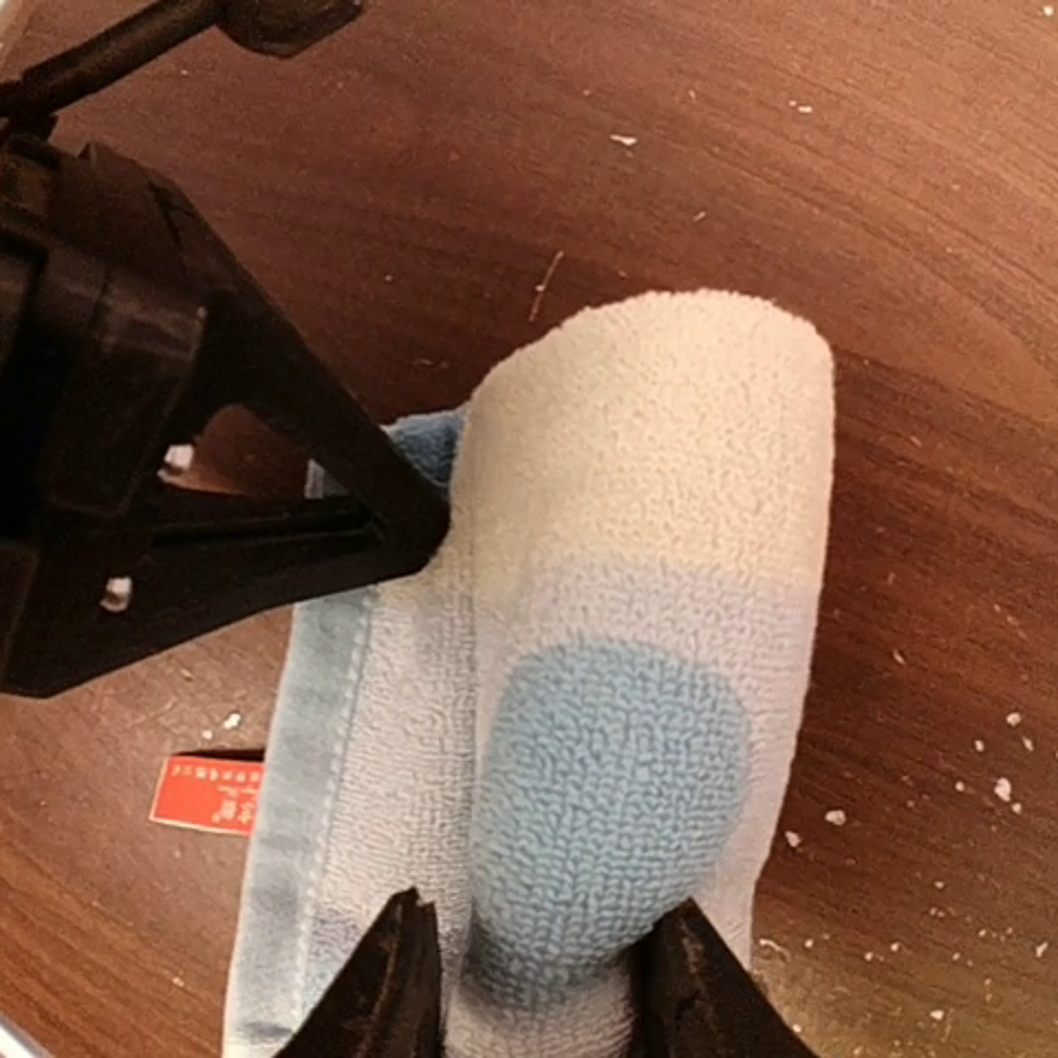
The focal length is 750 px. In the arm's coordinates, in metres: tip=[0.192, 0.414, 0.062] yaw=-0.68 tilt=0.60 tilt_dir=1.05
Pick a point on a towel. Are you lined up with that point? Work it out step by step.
Towel: pixel (543, 728)
Going straight down, the gripper lands at: (539, 924)
Offset right in the image: about 0.002 m
Offset up in the image: about 0.028 m
Image right, in the arm's axes = (cos(yaw), sin(yaw)) = (cos(-0.68), sin(-0.68)) = (0.778, -0.629)
Image up, in the arm's axes = (-sin(yaw), cos(yaw)) = (0.629, 0.778)
Move = offset right * image right + offset up * image up = 0.002 * (0.778, -0.629) + 0.028 * (0.629, 0.778) = (0.019, 0.021) m
New position = tip + move = (0.192, 0.414) + (0.019, 0.021) = (0.211, 0.435) m
Length of the move = sqrt(0.019^2 + 0.021^2) = 0.028 m
Lined up (within 0.02 m)? 0.028 >= 0.02, so no
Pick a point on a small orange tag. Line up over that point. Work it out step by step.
Small orange tag: pixel (203, 792)
Going straight down, the gripper lands at: (539, 924)
Offset right in the image: about -0.080 m
Offset up in the image: about 0.006 m
Image right, in the arm's axes = (cos(yaw), sin(yaw)) = (cos(-0.68), sin(-0.68)) = (0.778, -0.629)
Image up, in the arm's axes = (-sin(yaw), cos(yaw)) = (0.629, 0.778)
Move = offset right * image right + offset up * image up = -0.080 * (0.778, -0.629) + 0.006 * (0.629, 0.778) = (-0.058, 0.055) m
New position = tip + move = (0.192, 0.414) + (-0.058, 0.055) = (0.134, 0.469) m
Length of the move = sqrt((-0.058)^2 + 0.055^2) = 0.080 m
Lined up already (within 0.02 m)? 0.080 >= 0.02, so no
